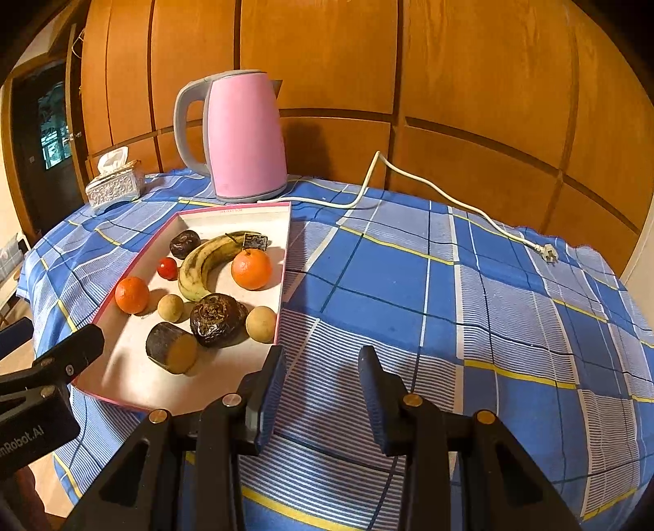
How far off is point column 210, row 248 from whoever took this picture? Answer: 25.7 cm
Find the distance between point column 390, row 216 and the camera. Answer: 38.8 cm
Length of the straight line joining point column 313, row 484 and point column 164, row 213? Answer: 49.6 cm
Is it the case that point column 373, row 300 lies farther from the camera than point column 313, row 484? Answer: Yes
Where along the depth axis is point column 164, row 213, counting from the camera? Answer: 41.0 cm
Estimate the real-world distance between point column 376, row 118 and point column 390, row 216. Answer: 22.7 cm
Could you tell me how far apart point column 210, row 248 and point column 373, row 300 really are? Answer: 18.3 cm
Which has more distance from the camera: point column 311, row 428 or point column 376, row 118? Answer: Point column 376, row 118
